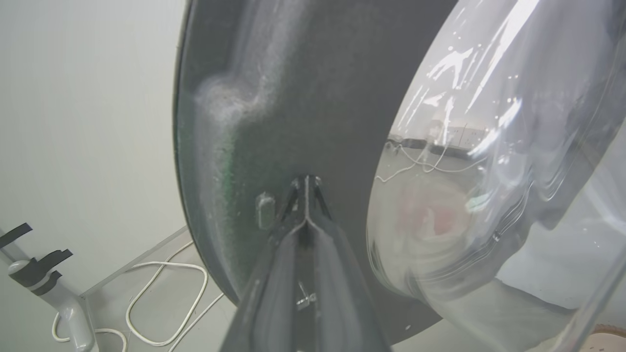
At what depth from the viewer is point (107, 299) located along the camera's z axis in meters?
0.717

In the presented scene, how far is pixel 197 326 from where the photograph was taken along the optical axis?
0.614 meters

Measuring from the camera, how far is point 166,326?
24.58 inches

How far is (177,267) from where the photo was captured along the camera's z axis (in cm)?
79.6

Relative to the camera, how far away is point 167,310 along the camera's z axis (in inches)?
26.10

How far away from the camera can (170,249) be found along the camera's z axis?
870 millimetres
